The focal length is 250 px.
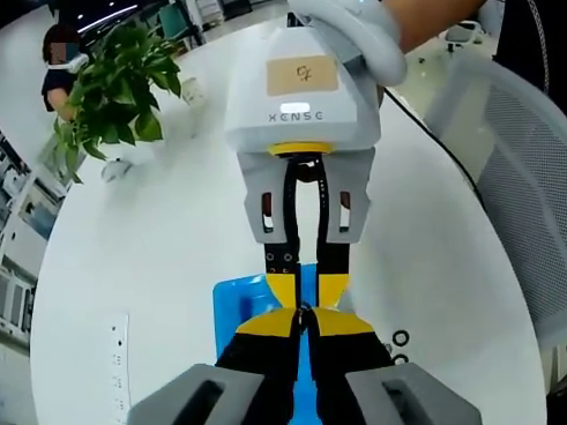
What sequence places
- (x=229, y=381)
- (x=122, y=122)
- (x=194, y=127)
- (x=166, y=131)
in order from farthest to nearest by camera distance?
1. (x=166, y=131)
2. (x=194, y=127)
3. (x=122, y=122)
4. (x=229, y=381)

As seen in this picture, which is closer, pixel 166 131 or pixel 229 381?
pixel 229 381

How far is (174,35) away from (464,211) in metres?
1.78

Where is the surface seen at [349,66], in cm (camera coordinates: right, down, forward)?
(2.6, -5.9, 8.4)

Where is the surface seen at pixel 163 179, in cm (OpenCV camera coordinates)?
(-26.8, -6.9, 49.4)

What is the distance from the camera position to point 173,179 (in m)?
0.48

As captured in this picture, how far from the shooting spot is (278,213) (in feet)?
0.52

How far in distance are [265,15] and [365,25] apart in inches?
219.83

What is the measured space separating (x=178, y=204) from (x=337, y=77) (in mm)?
419

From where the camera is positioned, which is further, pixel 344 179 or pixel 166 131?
pixel 166 131

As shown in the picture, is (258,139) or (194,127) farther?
(194,127)

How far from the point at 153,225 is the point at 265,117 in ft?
1.40

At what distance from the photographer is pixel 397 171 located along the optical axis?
1.089ft

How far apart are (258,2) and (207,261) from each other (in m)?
6.56

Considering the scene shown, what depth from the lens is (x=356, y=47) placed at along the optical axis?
0.250 ft

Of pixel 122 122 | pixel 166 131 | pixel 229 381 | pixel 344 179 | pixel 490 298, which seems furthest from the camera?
pixel 166 131

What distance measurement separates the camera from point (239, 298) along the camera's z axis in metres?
0.28

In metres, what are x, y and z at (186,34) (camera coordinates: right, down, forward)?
(-0.700, -1.196, 1.246)

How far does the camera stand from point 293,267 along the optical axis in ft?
0.54

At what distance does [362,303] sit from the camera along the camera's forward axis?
25.3 cm

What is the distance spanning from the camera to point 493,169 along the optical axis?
0.898ft

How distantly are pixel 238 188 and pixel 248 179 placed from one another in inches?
10.04

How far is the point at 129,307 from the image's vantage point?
0.34 m
